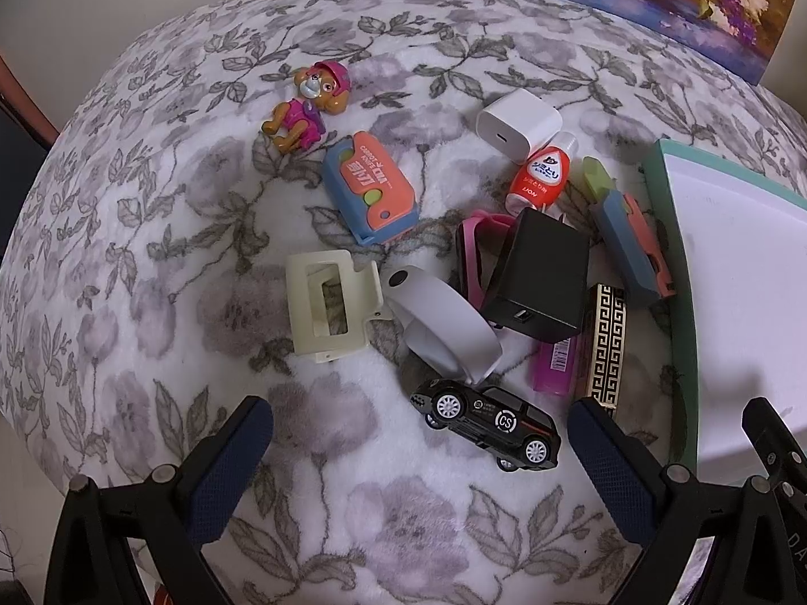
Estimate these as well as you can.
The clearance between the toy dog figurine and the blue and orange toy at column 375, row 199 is 0.9 inches.
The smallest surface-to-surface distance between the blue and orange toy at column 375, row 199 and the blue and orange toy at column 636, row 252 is 3.8 inches.
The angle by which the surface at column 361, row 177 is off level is 7 degrees.
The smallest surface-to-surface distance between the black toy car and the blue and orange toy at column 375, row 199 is 3.1 inches.
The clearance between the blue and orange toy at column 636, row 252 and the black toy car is 2.9 inches.
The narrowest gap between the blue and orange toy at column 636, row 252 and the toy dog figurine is 6.8 inches.
